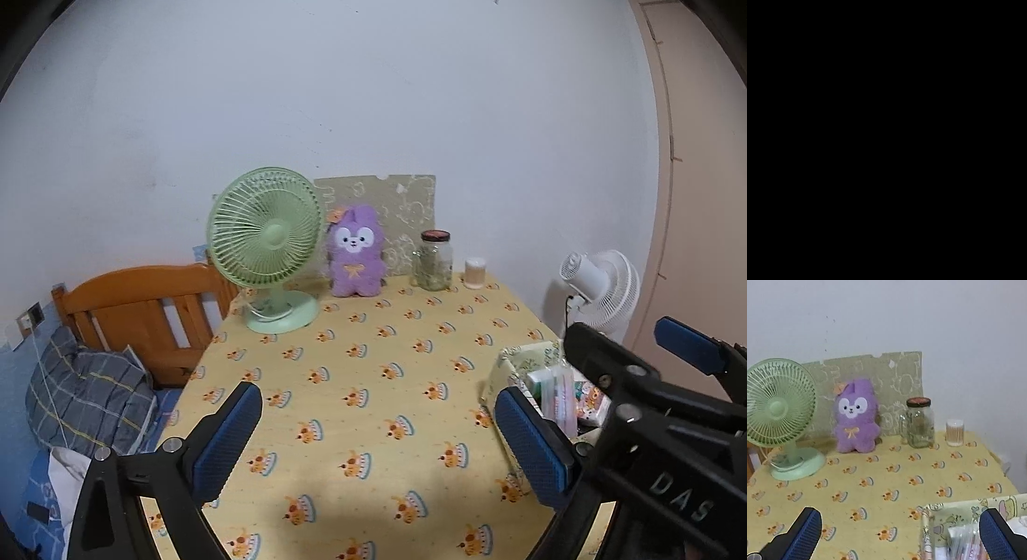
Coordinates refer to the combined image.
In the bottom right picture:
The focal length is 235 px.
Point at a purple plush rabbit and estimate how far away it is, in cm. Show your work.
Location: (856, 420)
Edges: (857, 379), (857, 451)
Apparent size = 451 − 379 = 72 px
Real size ≈ 22.5 cm
Distance = focal length × real size / apparent size = 235 × 22.5 / 72 = 73.4 cm
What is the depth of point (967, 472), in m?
0.562
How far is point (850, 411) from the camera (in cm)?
67.1
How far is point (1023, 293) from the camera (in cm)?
59.3
